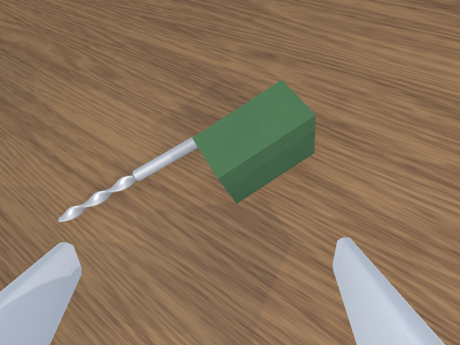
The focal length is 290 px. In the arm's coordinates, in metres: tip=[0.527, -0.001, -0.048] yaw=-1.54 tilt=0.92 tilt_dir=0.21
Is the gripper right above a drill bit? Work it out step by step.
Drill bit: at (132, 179)
Going straight down, the gripper lands at: (229, 265)
Error right in the picture ≈ -0.051 m
Error up in the picture ≈ 0.046 m
Picture right, in the arm's axes = (cos(yaw), sin(yaw)) = (cos(-1.54), sin(-1.54)) = (0.031, -1.000)
Picture up, in the arm's axes = (-sin(yaw), cos(yaw)) = (1.000, 0.031)
Move = error right × picture right + error up × picture up = -0.051 × (0.031, -1.000) + 0.046 × (1.000, 0.031) = (0.044, 0.052) m
Target = tip + move = (0.527, -0.001) + (0.044, 0.052) = (0.571, 0.051) m
Length of the move = √(0.044² + 0.052²) = 0.068 m
Lined up (within 0.02 m)? 0.068 ≥ 0.02, so no
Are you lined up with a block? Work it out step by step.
Block: at (259, 140)
Going straight down, the gripper lands at: (229, 265)
Error right in the picture ≈ 0.020 m
Error up in the picture ≈ 0.042 m
Picture right, in the arm's axes = (cos(yaw), sin(yaw)) = (cos(-1.54), sin(-1.54)) = (0.031, -1.000)
Picture up, in the arm's axes = (-sin(yaw), cos(yaw)) = (1.000, 0.031)
Move = error right × picture right + error up × picture up = 0.020 × (0.031, -1.000) + 0.042 × (1.000, 0.031) = (0.043, -0.019) m
Target = tip + move = (0.527, -0.001) + (0.043, -0.019) = (0.570, -0.020) m
Length of the move = √(0.043² + (-0.019)²) = 0.047 m
Lined up (within 0.02 m)? 0.047 ≥ 0.02, so no
